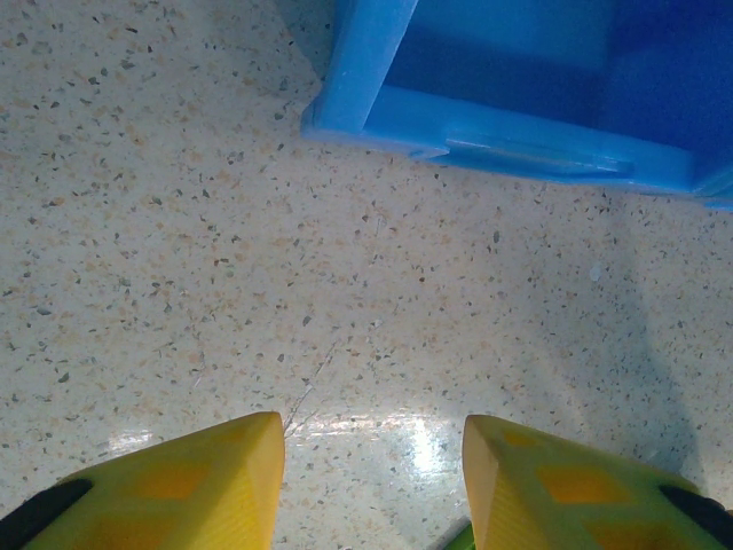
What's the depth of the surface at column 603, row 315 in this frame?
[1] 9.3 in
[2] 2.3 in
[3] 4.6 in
[1]
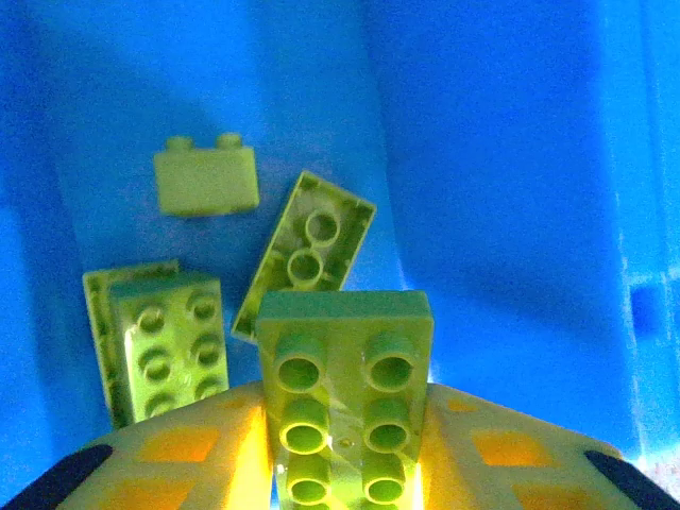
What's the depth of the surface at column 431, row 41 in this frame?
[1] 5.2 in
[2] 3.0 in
[1]
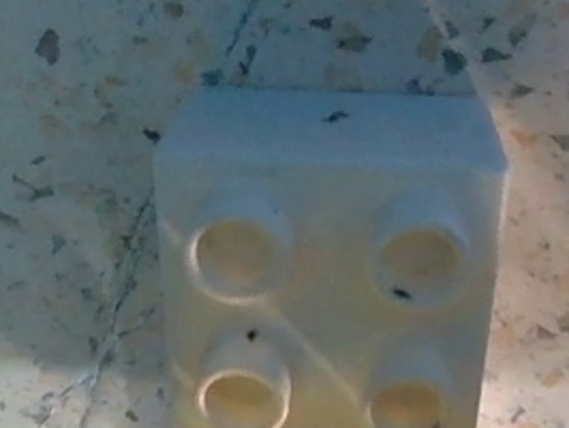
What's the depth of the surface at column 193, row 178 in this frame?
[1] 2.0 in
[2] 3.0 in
[2]
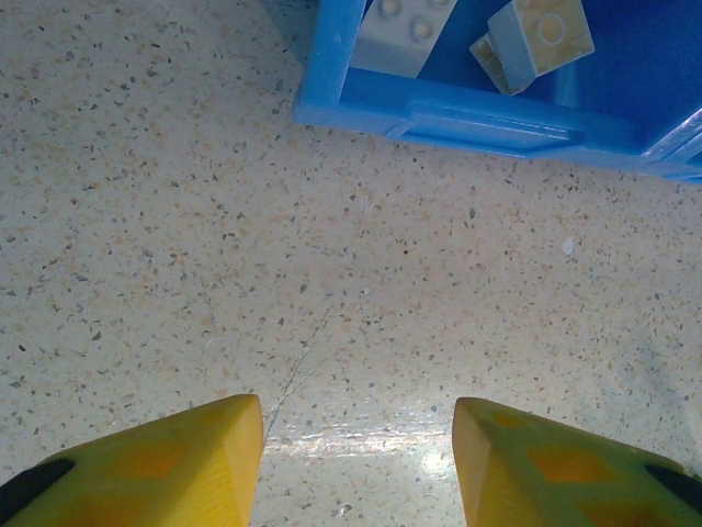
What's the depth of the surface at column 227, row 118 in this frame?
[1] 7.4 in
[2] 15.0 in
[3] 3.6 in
[1]
